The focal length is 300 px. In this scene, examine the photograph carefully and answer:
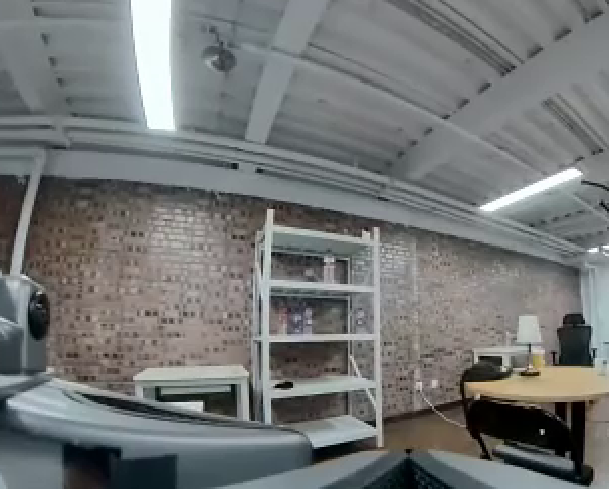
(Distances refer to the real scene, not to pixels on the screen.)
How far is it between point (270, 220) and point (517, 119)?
7.884 ft

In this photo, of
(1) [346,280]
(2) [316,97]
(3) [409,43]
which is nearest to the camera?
(3) [409,43]

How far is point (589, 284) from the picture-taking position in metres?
3.62

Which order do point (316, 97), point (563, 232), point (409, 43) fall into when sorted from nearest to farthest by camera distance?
point (409, 43) < point (316, 97) < point (563, 232)

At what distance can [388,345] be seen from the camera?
3.11 meters

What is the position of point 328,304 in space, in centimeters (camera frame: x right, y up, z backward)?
(22.6, -60.0, -304.2)

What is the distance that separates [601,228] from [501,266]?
2003 millimetres

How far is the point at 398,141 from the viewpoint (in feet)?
9.93

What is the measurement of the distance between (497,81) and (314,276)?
2321 millimetres

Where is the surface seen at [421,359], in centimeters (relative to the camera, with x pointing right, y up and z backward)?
(130.6, -133.5, -317.3)

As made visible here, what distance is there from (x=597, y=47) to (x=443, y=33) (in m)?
1.02

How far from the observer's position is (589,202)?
308.7 centimetres

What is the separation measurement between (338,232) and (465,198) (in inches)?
81.85

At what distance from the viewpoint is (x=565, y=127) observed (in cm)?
220.2

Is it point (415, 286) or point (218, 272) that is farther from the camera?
point (415, 286)

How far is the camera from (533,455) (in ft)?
1.71

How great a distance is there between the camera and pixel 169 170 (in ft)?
9.58

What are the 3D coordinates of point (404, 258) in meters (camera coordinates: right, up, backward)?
(1.172, -0.148, -3.477)

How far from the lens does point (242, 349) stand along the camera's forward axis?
274.4 centimetres

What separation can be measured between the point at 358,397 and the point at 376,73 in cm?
296.5

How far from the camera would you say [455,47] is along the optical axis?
1842mm
